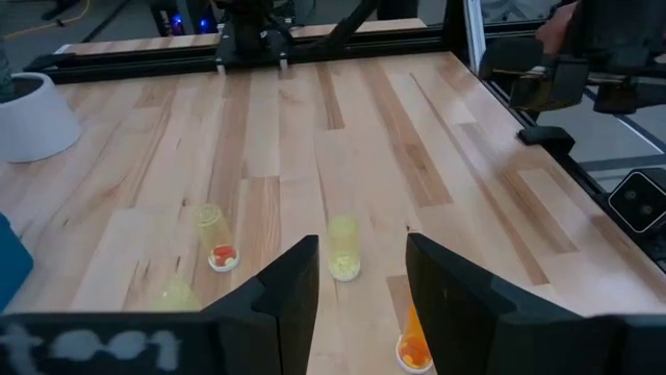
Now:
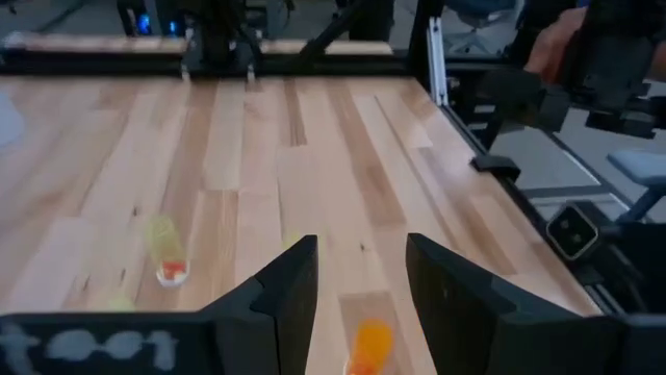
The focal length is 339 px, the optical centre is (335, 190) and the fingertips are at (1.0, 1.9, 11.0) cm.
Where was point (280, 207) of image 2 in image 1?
[321, 190]
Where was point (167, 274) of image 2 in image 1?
[218, 260]
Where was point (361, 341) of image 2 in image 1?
[413, 321]
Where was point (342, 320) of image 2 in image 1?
[392, 301]
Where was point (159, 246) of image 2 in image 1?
[209, 234]
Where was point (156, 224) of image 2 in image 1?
[205, 213]
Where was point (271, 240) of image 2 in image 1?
[314, 222]
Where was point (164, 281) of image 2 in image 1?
[216, 267]
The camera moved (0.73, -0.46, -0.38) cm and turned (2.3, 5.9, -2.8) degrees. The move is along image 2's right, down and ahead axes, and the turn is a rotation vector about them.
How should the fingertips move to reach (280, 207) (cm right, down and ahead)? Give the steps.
Same point in image 1: (321, 190)
Lens distortion: small
Without the rotation = (321, 190) rotated by (-2.3, -5.9, 2.8) degrees = (285, 202)
Shift in x = 285 − 280 = 5 px, too small to triangulate
Estimated depth ≈ 36.1 cm
Right of the camera = (x − centre x) × depth / focal length = (280 − 335) × 36.1 / 339 = -5.9 cm
Down from the camera = (y − centre y) × depth / focal length = (207 − 190) × 36.1 / 339 = 1.8 cm
From the fingertips = (right, down, depth) − fingertips = (-5.9, 1.8, 36.1) − (1.0, 1.9, 11.0) = (-6.9, -0.1, 25.1) cm
If I closed now, would that point be between the fingertips? no
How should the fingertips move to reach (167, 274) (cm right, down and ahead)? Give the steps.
Same point in image 1: (218, 260)
Lens distortion: small
Without the rotation = (218, 260) rotated by (-2.3, -5.9, 2.8) degrees = (172, 271)
Shift in x = 172 − 167 = 5 px, too small to triangulate
Estimated depth ≈ 28.3 cm
Right of the camera ≈ -14.2 cm
Down from the camera ≈ 7.1 cm
From the fingertips = (right, down, depth) − fingertips = (-14.2, 7.1, 28.3) − (1.0, 1.9, 11.0) = (-15.2, 5.2, 17.3) cm
If I closed now, would that point be between the fingertips? no
